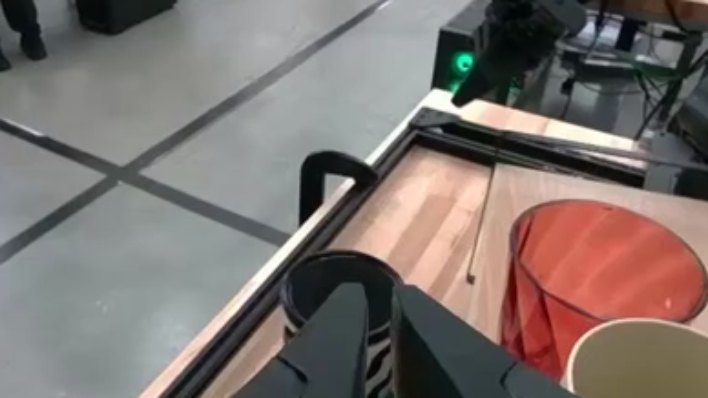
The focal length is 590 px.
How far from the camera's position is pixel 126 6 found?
331.3 cm

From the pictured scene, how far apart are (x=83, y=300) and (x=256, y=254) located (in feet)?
1.766

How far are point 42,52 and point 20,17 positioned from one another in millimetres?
199

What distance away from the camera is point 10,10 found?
9.424 ft

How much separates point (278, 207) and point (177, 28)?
71.80 inches

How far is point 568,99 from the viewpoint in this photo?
8.573 feet

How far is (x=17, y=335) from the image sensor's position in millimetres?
1600

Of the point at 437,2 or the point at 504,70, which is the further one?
the point at 437,2

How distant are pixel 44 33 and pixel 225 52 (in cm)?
105.8

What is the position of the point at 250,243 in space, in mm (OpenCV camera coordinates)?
(-345, 149, 1955)

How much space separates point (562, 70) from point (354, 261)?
2.484 meters

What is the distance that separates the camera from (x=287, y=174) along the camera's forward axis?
230.1 cm

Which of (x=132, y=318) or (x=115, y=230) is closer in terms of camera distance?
(x=132, y=318)

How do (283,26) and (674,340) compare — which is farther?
(283,26)

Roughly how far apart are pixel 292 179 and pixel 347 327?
2198 mm

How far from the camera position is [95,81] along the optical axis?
2.851m

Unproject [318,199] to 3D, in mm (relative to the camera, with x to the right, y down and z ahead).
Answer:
(-47, 2, 767)

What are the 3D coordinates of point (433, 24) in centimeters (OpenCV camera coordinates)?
(48.3, -107.2, 368.6)

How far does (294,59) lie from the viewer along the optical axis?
10.380 feet

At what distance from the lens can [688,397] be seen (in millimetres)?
230

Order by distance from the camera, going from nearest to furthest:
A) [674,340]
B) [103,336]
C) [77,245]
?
1. [674,340]
2. [103,336]
3. [77,245]

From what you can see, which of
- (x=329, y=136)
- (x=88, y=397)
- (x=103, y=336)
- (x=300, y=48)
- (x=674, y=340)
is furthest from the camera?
(x=300, y=48)

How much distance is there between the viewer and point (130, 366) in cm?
153.4
